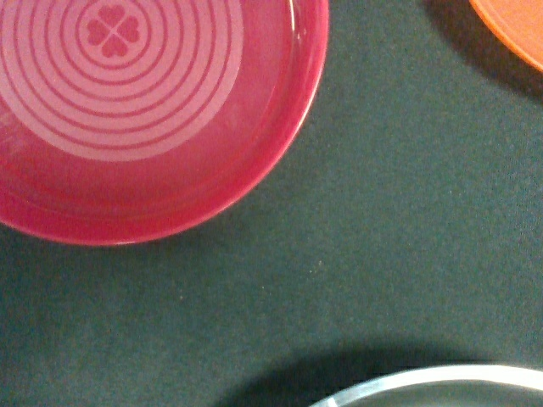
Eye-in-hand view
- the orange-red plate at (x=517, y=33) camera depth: 0.22m.
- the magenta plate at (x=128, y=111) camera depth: 0.23m.
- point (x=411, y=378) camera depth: 0.20m.
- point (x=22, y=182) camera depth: 0.23m.
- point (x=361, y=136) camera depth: 0.23m.
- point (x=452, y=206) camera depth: 0.23m.
